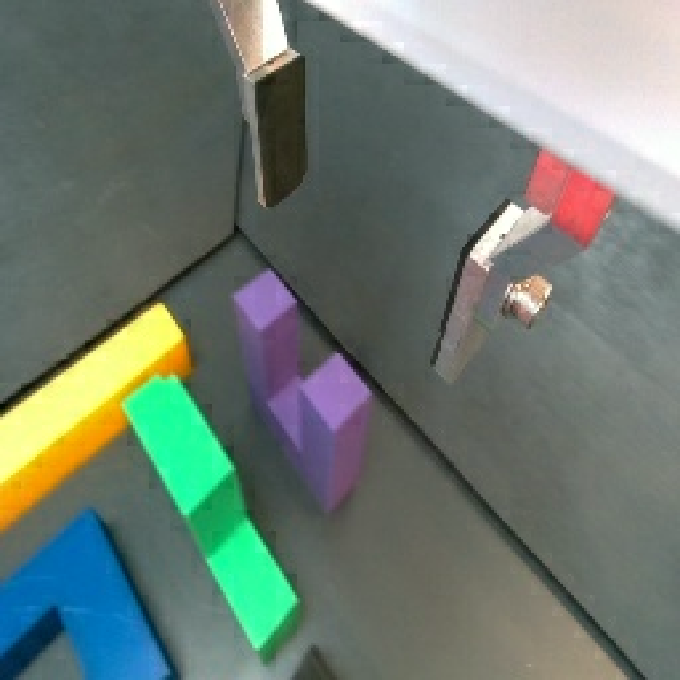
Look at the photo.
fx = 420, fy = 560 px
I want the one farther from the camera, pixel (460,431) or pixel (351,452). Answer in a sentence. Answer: It's pixel (460,431).
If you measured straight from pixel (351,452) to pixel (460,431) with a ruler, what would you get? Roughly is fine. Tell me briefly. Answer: Close to 100 mm.
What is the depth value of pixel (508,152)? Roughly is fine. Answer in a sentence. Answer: It's 308 mm away.
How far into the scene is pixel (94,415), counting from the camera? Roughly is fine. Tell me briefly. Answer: Estimated at 304 mm.
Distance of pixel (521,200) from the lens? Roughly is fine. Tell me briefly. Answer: Roughly 304 mm.
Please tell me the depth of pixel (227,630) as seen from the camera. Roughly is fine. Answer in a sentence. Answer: I'd estimate 271 mm.
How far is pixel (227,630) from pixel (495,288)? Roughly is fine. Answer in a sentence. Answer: That's roughly 249 mm.
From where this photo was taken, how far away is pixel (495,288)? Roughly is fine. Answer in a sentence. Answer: That's 109 mm.
